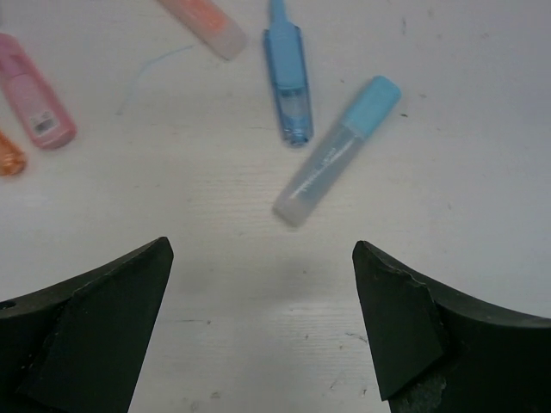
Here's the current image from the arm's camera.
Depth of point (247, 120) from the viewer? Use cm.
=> 23.8 centimetres.
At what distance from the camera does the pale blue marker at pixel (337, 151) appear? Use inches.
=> Around 9.1 inches.
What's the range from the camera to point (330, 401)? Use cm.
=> Roughly 22.5 centimetres.
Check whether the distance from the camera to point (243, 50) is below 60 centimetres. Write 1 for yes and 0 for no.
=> 1
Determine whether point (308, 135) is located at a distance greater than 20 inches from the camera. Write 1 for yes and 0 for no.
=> 0
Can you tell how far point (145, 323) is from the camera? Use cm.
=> Its depth is about 12.2 centimetres.
